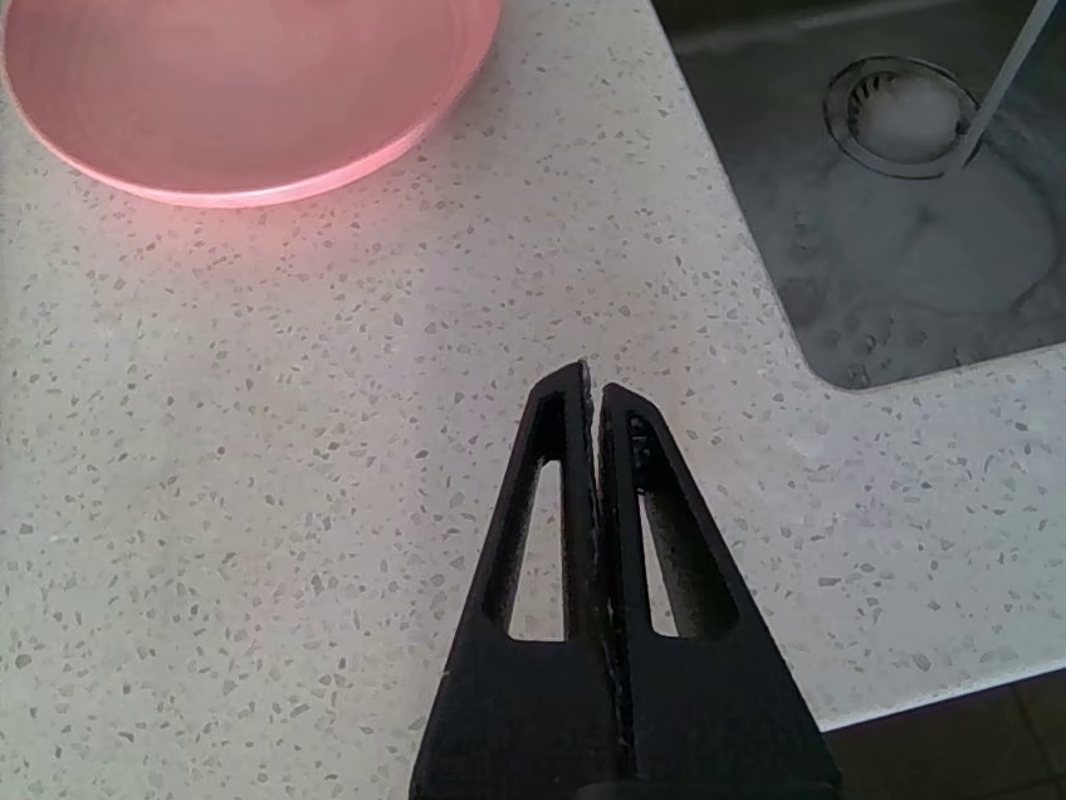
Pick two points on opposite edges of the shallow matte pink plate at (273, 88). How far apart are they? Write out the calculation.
Physical size ≈ 17.4 cm
Endpoints: (8, 88), (467, 88)
Size in pixels = 467 − 8 = 459 px
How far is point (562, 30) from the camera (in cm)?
34.7
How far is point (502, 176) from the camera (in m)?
0.317
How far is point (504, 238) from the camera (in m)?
0.306
